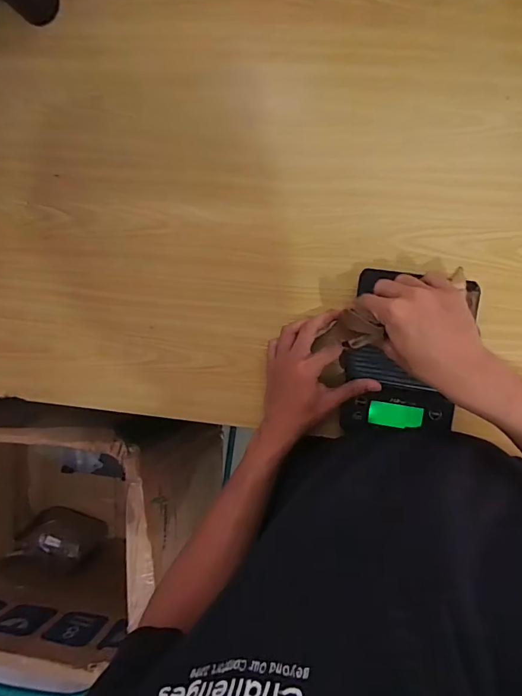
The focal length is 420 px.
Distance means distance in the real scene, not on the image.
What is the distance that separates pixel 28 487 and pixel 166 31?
1.014 m

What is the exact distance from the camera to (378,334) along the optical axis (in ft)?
1.312

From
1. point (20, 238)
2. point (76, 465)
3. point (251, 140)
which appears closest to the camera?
point (251, 140)

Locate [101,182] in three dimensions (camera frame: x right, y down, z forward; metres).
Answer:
(-0.197, -0.205, 0.560)

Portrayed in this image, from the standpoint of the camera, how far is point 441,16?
1.581 feet

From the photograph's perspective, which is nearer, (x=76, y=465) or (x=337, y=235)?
(x=337, y=235)

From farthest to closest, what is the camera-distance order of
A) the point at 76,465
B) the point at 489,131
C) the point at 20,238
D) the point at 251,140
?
the point at 76,465, the point at 20,238, the point at 251,140, the point at 489,131

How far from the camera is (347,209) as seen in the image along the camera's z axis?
511mm

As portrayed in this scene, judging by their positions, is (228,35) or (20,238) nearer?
(228,35)

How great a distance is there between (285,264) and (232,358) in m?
0.135

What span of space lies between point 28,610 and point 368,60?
105.8 cm

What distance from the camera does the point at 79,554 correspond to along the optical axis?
3.340 feet

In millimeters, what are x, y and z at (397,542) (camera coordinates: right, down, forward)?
(124, 176, 356)

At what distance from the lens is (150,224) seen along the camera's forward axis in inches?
21.23

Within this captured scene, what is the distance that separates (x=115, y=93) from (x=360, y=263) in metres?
0.378

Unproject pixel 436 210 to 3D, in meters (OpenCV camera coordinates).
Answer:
(0.209, -0.160, 0.487)

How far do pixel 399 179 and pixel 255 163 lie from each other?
0.579 ft

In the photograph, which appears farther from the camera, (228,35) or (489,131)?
(228,35)

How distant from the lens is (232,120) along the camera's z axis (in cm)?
54.3

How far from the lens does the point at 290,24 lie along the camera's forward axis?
52.7 centimetres

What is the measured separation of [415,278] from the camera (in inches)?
16.34

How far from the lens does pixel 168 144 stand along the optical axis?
0.551 metres

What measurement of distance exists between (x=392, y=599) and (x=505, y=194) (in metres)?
0.444
